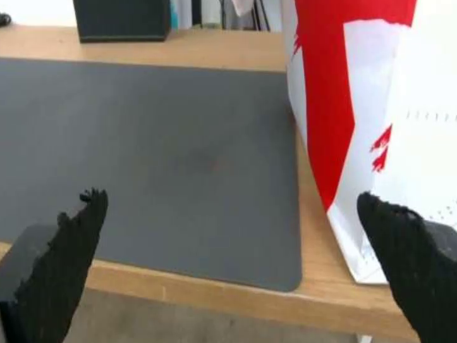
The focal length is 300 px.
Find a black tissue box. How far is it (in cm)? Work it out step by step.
Location: (119, 9)
Edges: (75, 11), (169, 6)
Apparent span = √((169 - 75)² + (11 - 6)²) = 94 px
Real span ≈ 21.7 cm
Depth = focal length × real span / apparent span = 300 × 21.7 / 94 = 69.3 cm
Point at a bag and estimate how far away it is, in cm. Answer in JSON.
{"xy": [365, 111], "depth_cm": 20.0}
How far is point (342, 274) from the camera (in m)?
0.253
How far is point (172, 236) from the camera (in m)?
0.280
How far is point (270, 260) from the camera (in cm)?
26.2
